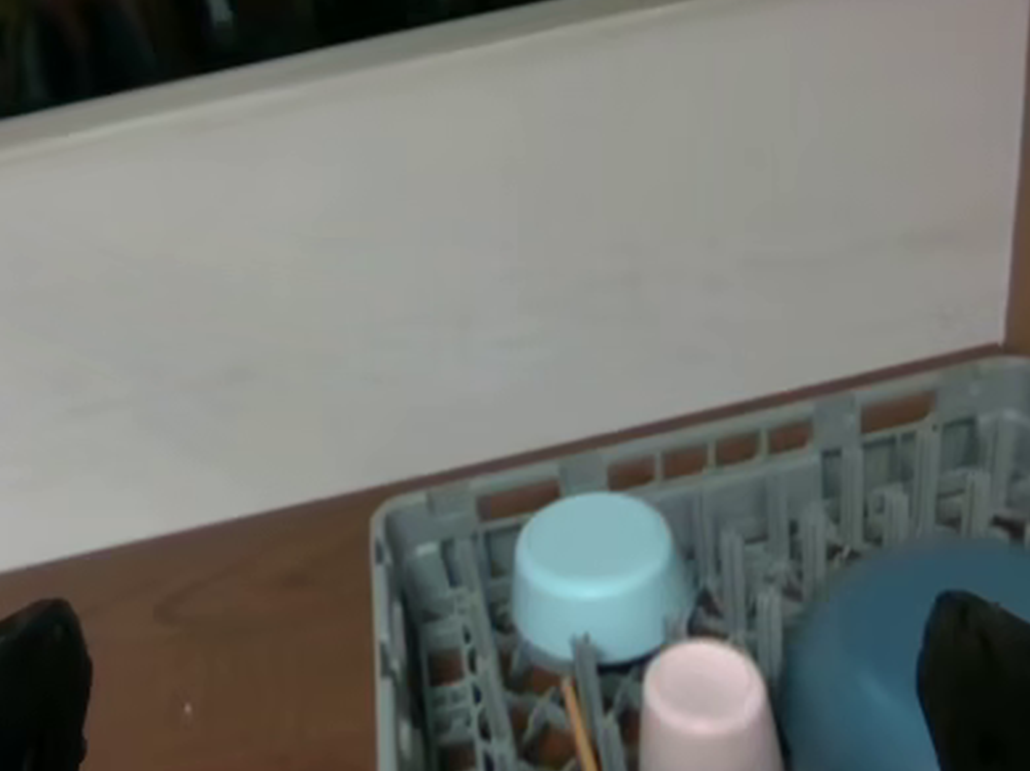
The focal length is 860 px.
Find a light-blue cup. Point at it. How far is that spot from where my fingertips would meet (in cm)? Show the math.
Where the fingertips would meet: at (482, 669), depth ≈ 9.5 cm
Light-blue cup: at (600, 569), depth ≈ 50.4 cm
Ahead = object depth − fingertip depth = 50.4 − 9.5 = 40.9 cm
Right of the fingertips ≈ 6.9 cm
Down from the fingertips ≈ 9.1 cm
Distance = √(ahead² + right² + down²) = √(40.9² + 6.9² + 9.1²) = 42.5 cm
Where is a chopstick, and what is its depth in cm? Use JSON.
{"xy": [571, 698], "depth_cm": 50.4}
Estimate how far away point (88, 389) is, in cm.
71.1
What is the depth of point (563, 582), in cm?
50.1
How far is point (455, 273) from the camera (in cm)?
70.5
